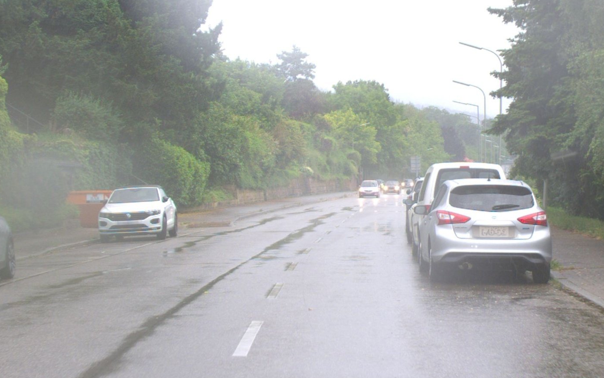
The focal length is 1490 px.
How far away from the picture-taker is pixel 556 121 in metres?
38.4

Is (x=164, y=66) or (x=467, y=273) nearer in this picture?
(x=467, y=273)

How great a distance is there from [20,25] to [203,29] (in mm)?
9521

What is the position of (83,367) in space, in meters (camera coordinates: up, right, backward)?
(-1.41, -1.74, -11.80)

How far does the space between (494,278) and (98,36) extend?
42066 mm

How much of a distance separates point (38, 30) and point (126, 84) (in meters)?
4.87

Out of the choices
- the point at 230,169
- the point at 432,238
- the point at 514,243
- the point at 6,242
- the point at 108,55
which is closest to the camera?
the point at 514,243

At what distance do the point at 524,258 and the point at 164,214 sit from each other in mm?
20040

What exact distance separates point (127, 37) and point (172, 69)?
92.6 inches

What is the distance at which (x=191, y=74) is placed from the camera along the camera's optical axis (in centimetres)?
6449

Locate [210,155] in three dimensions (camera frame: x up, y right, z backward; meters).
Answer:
(1.54, -4.21, -68.08)

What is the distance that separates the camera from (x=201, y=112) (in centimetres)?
6797

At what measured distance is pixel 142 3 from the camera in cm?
6665

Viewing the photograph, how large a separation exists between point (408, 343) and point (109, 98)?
166 ft

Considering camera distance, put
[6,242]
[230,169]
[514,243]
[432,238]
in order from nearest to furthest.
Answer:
1. [514,243]
2. [6,242]
3. [432,238]
4. [230,169]

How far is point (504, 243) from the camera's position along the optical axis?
68.8ft

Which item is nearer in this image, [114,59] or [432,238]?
[432,238]

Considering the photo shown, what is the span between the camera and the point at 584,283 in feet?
67.7

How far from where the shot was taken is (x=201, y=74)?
64.7 meters

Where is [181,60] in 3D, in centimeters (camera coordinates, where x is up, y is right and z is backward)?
(551, -520, -6422)

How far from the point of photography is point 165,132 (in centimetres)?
6374

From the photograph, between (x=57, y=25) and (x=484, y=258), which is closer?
(x=484, y=258)

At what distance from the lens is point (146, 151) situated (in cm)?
6369
